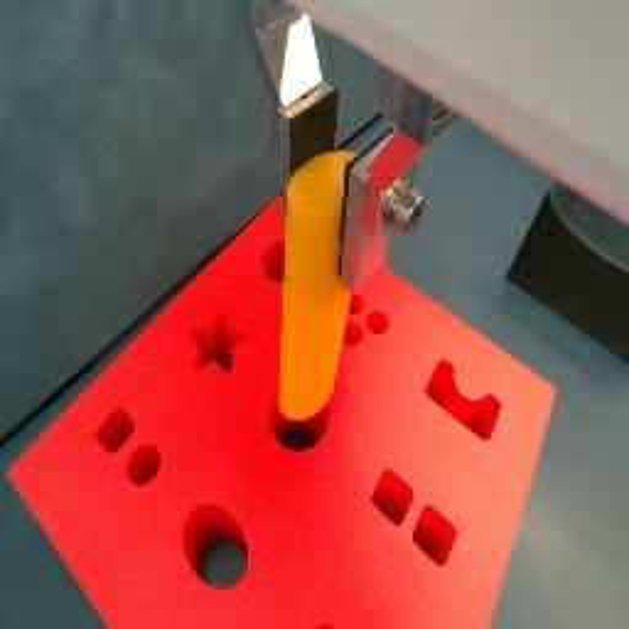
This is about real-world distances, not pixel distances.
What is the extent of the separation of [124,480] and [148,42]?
263 millimetres

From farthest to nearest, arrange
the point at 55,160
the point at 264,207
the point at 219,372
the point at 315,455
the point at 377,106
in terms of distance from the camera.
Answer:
the point at 377,106 → the point at 264,207 → the point at 55,160 → the point at 219,372 → the point at 315,455

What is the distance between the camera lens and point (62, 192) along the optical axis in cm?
28.2

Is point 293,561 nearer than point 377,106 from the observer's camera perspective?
Yes

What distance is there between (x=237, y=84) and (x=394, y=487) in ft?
0.993

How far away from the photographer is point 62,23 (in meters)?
0.280

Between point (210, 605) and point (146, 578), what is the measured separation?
0.033 m

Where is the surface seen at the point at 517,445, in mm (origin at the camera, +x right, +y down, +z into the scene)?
(123, 56, 223)

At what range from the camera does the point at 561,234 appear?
30.8 centimetres

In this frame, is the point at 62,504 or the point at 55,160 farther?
the point at 55,160

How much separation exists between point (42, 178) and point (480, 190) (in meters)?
0.409

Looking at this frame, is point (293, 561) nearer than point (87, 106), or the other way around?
point (293, 561)

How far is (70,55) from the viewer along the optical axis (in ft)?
0.928

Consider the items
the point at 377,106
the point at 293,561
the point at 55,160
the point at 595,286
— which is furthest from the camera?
the point at 377,106

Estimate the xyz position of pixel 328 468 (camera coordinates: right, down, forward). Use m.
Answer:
(0.012, 0.063, 0.213)

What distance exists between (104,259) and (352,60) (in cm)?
32.2

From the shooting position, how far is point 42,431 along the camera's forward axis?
0.268 metres

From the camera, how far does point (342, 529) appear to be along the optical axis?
0.647 feet

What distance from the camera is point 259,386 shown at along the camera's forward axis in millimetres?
235

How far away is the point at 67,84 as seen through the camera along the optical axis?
28.2cm

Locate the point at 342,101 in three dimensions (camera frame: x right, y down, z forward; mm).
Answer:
(41, -186, 441)

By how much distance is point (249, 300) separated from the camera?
0.267 metres

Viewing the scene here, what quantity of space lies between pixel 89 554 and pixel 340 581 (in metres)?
0.123
